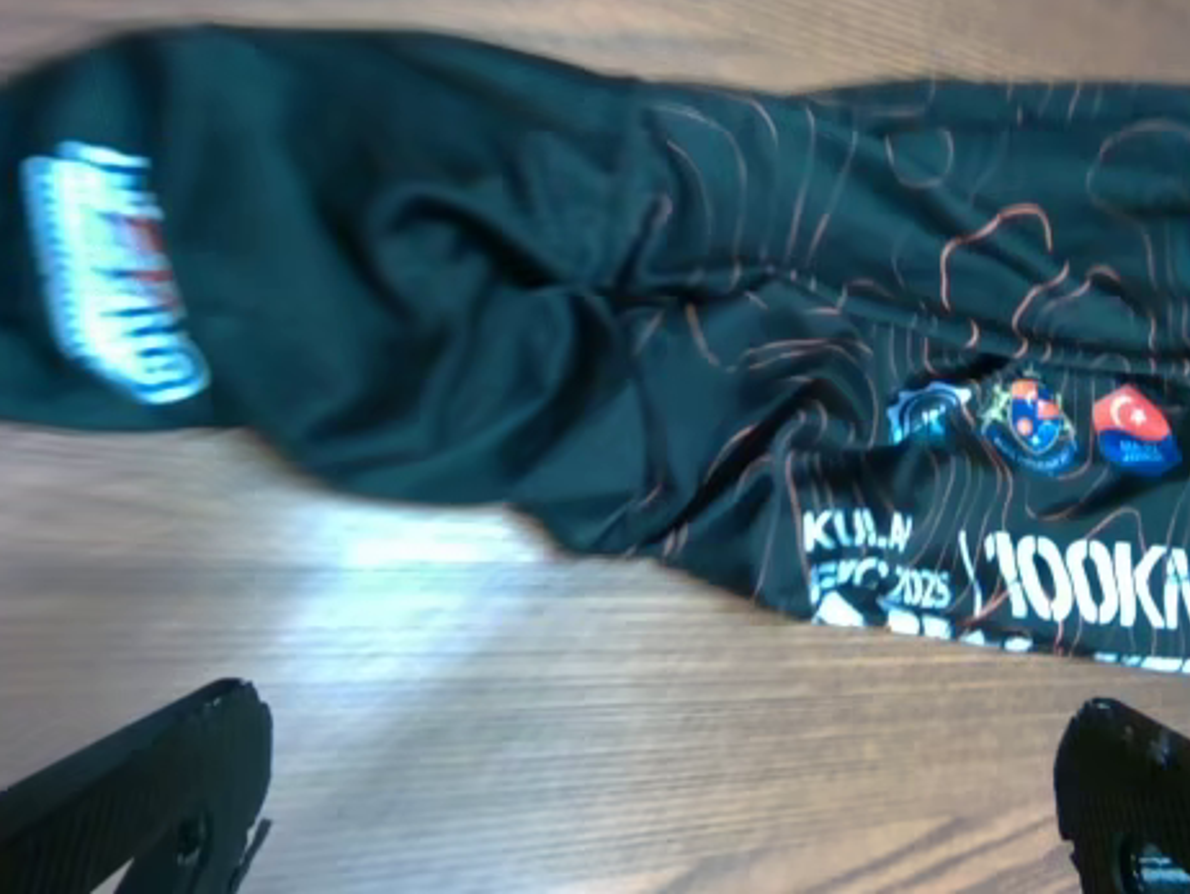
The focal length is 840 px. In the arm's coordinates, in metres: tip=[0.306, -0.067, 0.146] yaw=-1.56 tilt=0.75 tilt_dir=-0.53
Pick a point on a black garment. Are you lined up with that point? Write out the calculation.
Black garment: pixel (601, 300)
Spot straight below the gripper: (427, 637)
Gap right in the picture ≈ 0.045 m
Gap up in the picture ≈ 0.102 m
Picture right, in the arm's axes = (cos(yaw), sin(yaw)) = (cos(-1.56), sin(-1.56)) = (0.011, -1.000)
Picture up, in the arm's axes = (-sin(yaw), cos(yaw)) = (1.000, 0.011)
Move = gap right × picture right + gap up × picture up = 0.045 × (0.011, -1.000) + 0.102 × (1.000, 0.011) = (0.102, -0.044) m
Goal = tip + move = (0.306, -0.067) + (0.102, -0.044) = (0.408, -0.111) m
Length of the move = √(0.102² + (-0.044)²) = 0.111 m
Lined up (within 0.02 m)? 0.111 ≥ 0.02, so no
